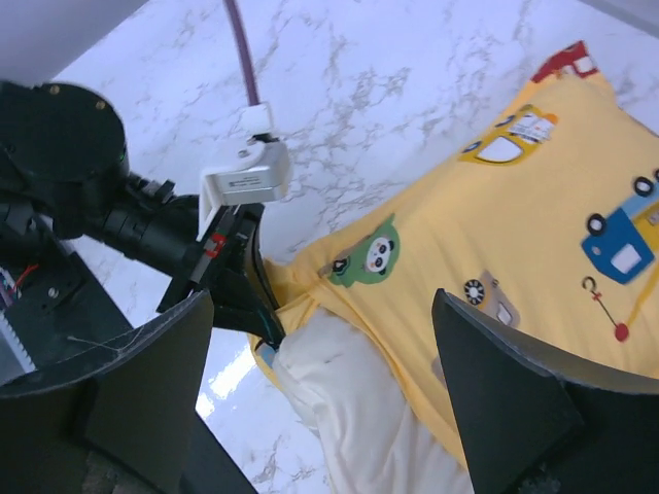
Does the pillowcase lie within pixel columns 0 to width / 2? Format: JSON
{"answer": "no"}

Moving the pillowcase the least distance sideways to touch a side border, which border, left or right, would it touch? Format: JSON
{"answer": "right"}

